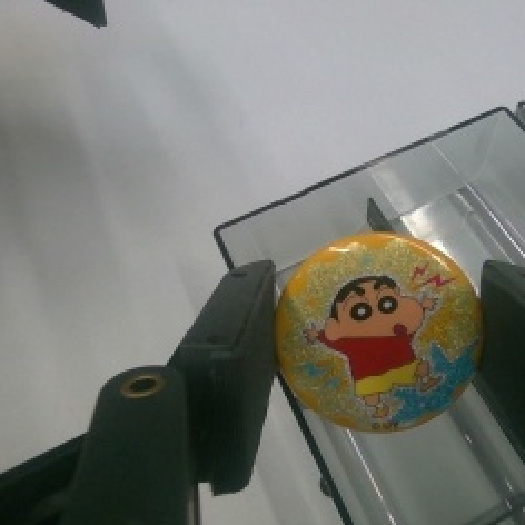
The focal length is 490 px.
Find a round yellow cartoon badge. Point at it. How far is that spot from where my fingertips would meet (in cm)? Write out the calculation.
Where the fingertips would meet: pixel (365, 295), depth ≈ 11.2 cm
Round yellow cartoon badge: pixel (377, 317), depth ≈ 8.3 cm
Forward = object depth − fingertip depth = 8.3 − 11.2 = -2.9 cm
Right of the fingertips ≈ 0.0 cm
Down from the fingertips ≈ 0.2 cm
Straight-line distance = √(forward² + right² + down²) = √((-2.9)² + 0.0² + 0.2²) = 2.9 cm
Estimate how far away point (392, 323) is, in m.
0.083
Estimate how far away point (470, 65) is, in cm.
26.5
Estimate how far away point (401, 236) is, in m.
0.082
